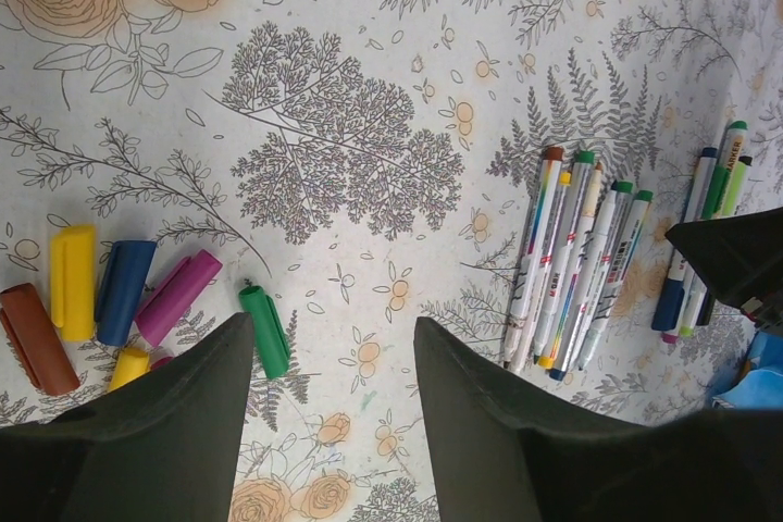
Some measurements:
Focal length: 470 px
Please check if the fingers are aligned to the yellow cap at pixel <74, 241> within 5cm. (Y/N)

N

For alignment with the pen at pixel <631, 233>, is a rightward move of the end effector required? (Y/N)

Y

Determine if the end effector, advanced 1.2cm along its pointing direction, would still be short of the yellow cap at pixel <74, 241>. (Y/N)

Y

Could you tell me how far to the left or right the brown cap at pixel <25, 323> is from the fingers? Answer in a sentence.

Centering the tool tip on the brown cap at pixel <25, 323> calls for a sideways translation of 10.8cm to the left.

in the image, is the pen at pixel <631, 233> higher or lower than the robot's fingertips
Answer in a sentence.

The pen at pixel <631, 233> is higher in the image.

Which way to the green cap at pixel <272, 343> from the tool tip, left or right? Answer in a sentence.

The green cap at pixel <272, 343> lies to the gripper's left.

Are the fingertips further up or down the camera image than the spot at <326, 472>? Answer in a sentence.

The fingertips are further up in the camera image.

